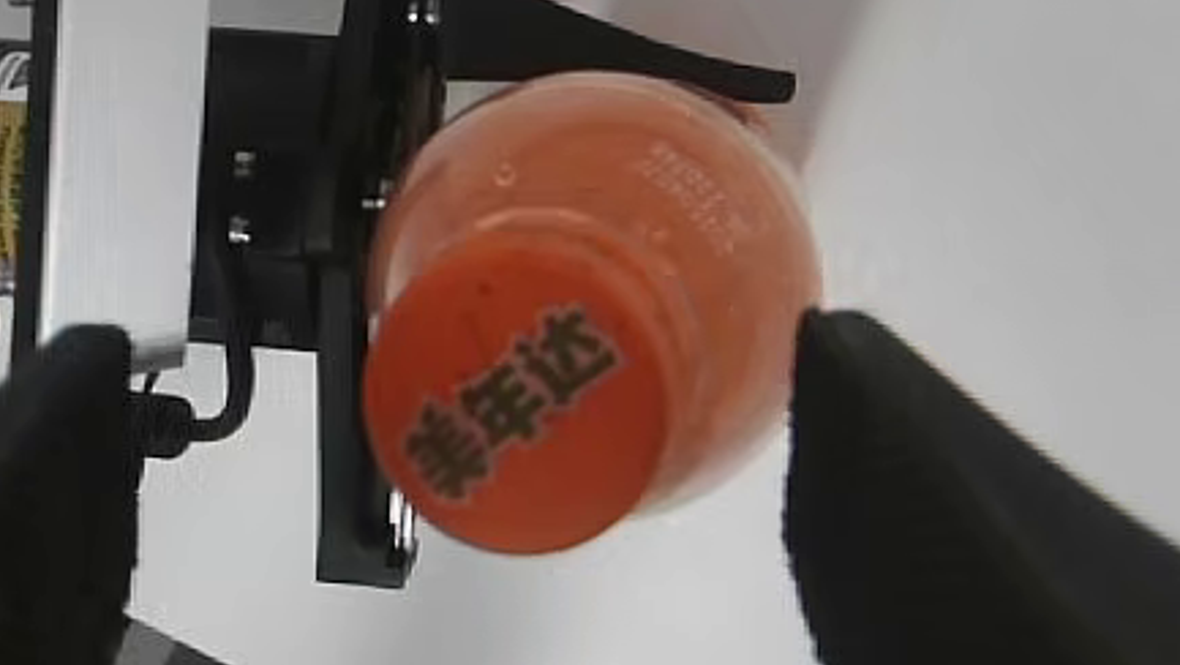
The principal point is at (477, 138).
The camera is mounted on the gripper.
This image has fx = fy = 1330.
What translation vector, in millimeters, points from the camera to the bottle? Axes: x right, y down, z forward.
(11, 13, 122)
